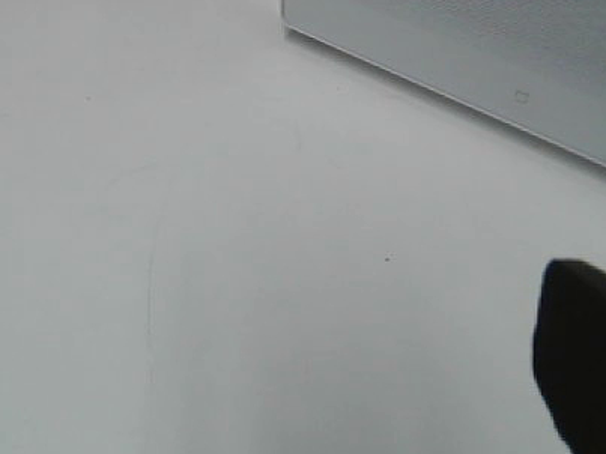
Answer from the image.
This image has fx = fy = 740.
Find the depth of the spot at x=566, y=60.
(A) 43.5 in (B) 10.0 in (C) 26.7 in (D) 16.3 in
D

Let me know the depth of the spot at x=48, y=29.
(A) 35.3 in (B) 58.4 in (C) 21.3 in
C

In this image, which is closer: the spot at x=393, y=80 or the spot at x=509, y=352?
(A) the spot at x=393, y=80 (B) the spot at x=509, y=352
B

What's the depth of the spot at x=418, y=396 in this frame?
(A) 31.5 in (B) 15.3 in
B

what is distance between the spot at x=48, y=29 and the spot at x=509, y=352
(A) 32.4 in (B) 142.9 in (C) 68.1 in (D) 15.4 in
D

distance camera the spot at x=218, y=286
(A) 32.4 in (B) 125.2 in (C) 16.5 in (D) 63.7 in
C

Give me the range from the camera to the spot at x=9, y=364.
(A) 28.9 in (B) 54.9 in (C) 15.3 in (D) 104.1 in
C

